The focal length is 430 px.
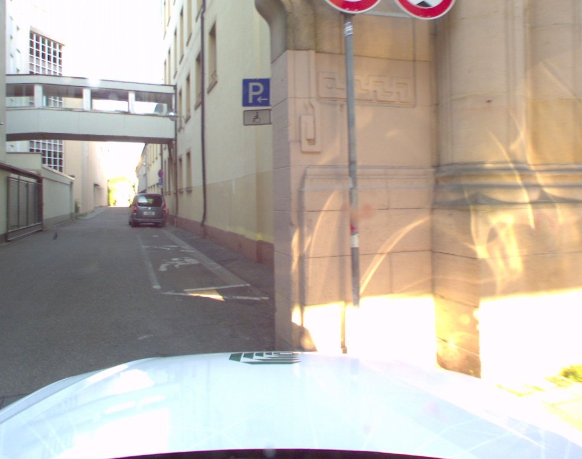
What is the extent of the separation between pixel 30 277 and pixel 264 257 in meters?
3.97

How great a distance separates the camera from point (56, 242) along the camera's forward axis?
12.1 meters

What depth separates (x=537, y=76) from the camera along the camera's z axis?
147 inches

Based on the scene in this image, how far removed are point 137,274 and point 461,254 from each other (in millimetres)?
5269

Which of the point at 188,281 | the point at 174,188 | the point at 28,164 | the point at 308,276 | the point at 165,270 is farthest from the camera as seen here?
the point at 174,188

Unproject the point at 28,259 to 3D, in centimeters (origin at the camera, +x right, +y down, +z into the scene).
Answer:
(-554, 62, 858)

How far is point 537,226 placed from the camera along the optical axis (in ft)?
11.6

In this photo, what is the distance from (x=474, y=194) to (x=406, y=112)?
91 cm

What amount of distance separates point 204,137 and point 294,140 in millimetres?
10972

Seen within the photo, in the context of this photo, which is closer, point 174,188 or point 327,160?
point 327,160

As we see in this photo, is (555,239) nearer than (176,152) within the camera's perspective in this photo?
Yes

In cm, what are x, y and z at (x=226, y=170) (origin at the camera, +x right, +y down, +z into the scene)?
(-174, -155, 1102)

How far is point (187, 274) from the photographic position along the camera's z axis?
7077 mm

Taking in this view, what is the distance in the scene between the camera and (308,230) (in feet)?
10.9

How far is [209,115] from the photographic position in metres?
12.9

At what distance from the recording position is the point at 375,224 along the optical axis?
141 inches

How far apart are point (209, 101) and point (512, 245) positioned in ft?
36.5

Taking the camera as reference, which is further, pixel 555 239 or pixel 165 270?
pixel 165 270

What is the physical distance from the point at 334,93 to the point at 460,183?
1238 mm

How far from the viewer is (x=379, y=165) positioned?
142 inches

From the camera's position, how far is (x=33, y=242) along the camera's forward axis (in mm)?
12196

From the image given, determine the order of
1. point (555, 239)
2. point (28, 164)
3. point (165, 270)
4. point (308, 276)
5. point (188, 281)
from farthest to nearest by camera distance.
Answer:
point (28, 164) → point (165, 270) → point (188, 281) → point (555, 239) → point (308, 276)

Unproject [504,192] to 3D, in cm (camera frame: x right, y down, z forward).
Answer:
(163, -29, 343)
